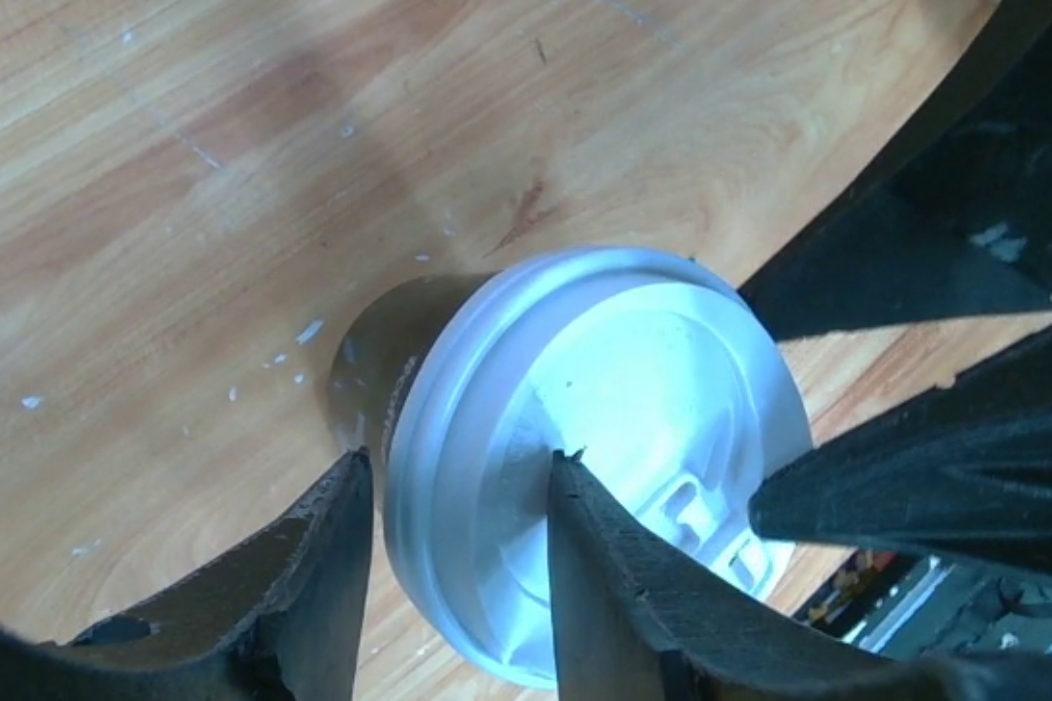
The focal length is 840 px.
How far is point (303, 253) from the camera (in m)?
0.222
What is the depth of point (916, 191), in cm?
16.2
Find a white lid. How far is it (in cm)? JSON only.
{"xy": [605, 355], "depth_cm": 14.4}
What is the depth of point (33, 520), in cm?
20.3
